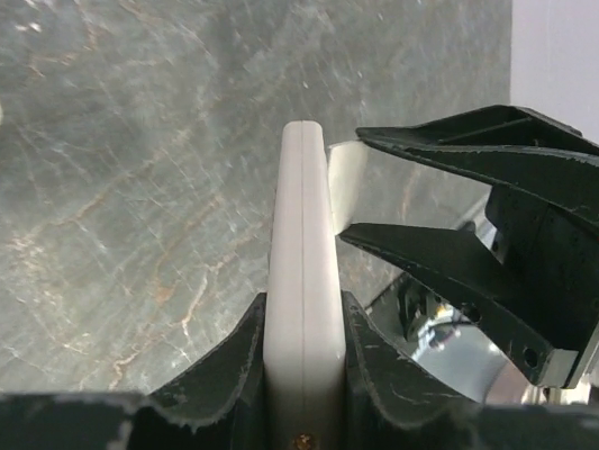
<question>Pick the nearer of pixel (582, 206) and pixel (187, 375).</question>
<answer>Pixel (187, 375)</answer>
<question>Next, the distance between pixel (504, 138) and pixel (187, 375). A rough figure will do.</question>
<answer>8 inches</answer>
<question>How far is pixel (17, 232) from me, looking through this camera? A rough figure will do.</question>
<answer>9 inches</answer>
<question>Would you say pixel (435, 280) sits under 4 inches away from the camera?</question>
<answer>No</answer>
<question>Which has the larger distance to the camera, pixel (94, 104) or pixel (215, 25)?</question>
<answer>Pixel (215, 25)</answer>
